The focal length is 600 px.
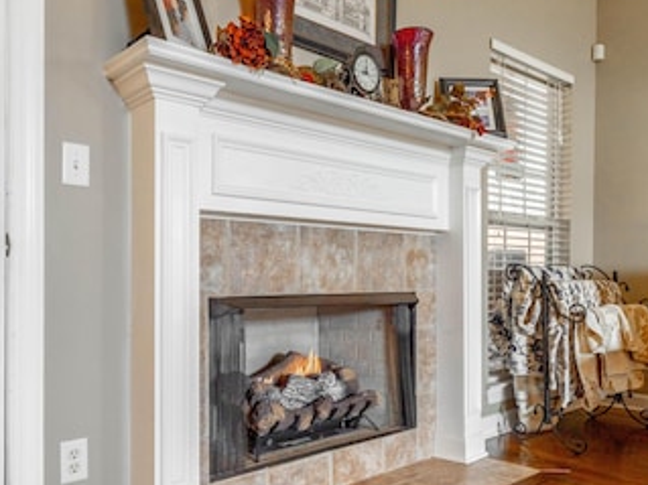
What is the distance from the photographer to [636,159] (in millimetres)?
3878

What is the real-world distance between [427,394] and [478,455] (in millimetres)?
356

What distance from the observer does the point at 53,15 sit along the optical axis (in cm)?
173

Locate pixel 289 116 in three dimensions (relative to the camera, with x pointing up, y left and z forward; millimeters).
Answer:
(434, 120, 2108)

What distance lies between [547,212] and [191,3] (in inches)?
105

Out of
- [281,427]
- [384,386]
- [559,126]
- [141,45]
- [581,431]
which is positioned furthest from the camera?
[559,126]

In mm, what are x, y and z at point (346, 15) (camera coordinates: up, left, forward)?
(949, -94, 2566)

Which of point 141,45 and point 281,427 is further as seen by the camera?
point 281,427

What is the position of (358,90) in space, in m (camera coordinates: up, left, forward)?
(0.57, -0.13, 2.28)

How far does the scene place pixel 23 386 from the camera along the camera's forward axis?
160 centimetres

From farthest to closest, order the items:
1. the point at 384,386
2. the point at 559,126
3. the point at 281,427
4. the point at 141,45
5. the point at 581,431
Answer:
the point at 559,126 > the point at 581,431 > the point at 384,386 > the point at 281,427 > the point at 141,45

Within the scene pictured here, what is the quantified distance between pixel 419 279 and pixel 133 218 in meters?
1.40

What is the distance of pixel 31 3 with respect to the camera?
167cm

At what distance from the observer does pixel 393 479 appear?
8.01 ft

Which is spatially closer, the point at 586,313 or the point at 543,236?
the point at 586,313

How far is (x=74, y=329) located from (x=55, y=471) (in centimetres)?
40

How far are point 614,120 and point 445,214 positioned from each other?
1952mm

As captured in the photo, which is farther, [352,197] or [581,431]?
[581,431]

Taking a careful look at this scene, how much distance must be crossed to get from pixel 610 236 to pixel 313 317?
2.38 meters

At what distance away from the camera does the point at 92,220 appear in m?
1.77

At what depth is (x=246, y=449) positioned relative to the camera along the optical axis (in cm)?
212

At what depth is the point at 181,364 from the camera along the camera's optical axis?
1.76 metres

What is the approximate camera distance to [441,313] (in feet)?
9.14
